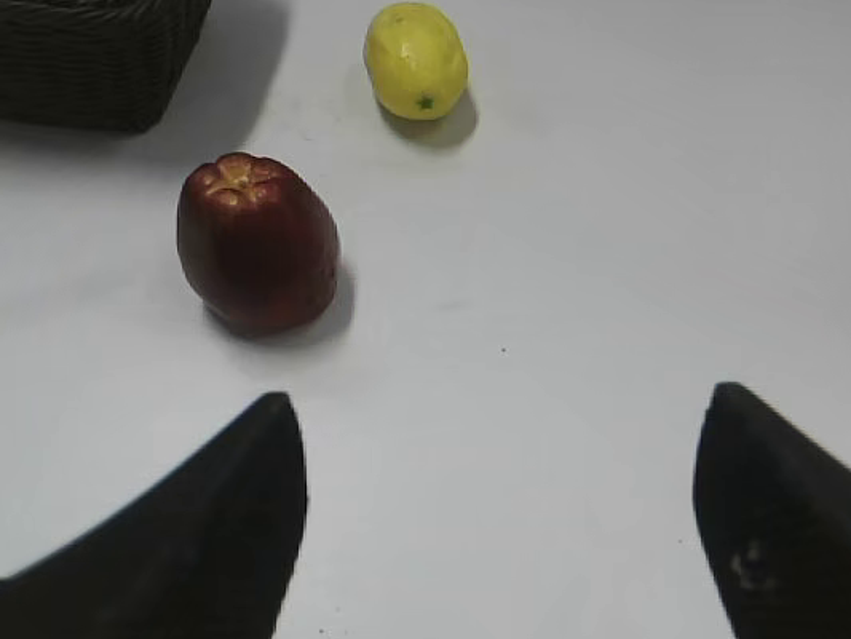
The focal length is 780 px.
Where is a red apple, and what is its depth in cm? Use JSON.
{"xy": [257, 245], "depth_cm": 34.3}
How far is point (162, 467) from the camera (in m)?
0.340
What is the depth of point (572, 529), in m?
0.338
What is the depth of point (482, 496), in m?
0.344
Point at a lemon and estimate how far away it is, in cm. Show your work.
Location: (417, 58)
Edges: (416, 2), (416, 122)
Apparent size = 122 - 2 = 120 px
True size ≈ 7.7 cm
Distance from the camera = focal length · true size / apparent size = 780 · 7.7 / 120 = 50.0 cm
